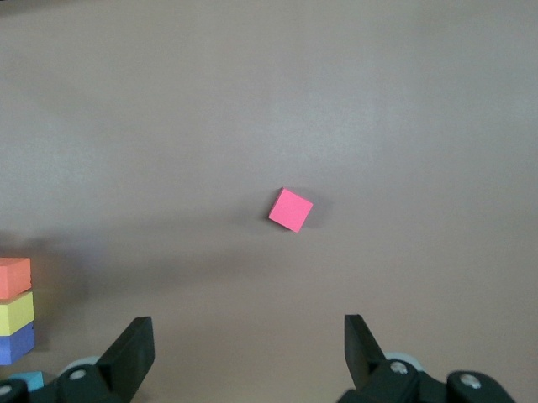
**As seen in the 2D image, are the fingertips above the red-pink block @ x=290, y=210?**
no

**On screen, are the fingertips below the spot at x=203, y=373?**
no

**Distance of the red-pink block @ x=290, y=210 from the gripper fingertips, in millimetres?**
424 mm

